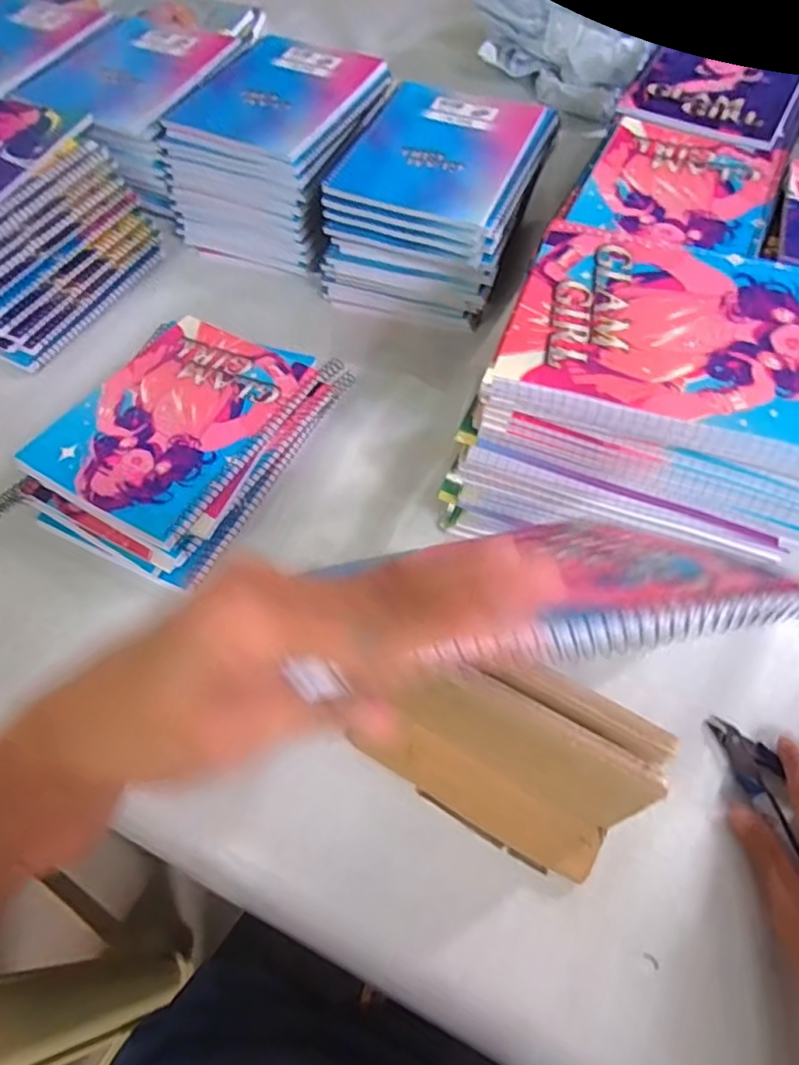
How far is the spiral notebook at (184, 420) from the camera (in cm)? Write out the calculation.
Endpoints: (227, 332), (98, 519)
Real size ≈ 18.4 cm
Size in the image = √((227 - 98)² + (519 - 332)²) = 227 px
Focal length ≈ 620 px
Depth = focal length × real size / size in the image = 620 × 18.4 / 227 = 50.3 cm
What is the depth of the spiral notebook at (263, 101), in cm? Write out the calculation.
Endpoints: (165, 135), (387, 66)
Real size ≈ 23.9 cm
Size in the image = √((387 - 165)² + (135 - 66)²) = 232 px
Depth = focal length × real size / size in the image = 620 × 23.9 / 232 = 63.9 cm
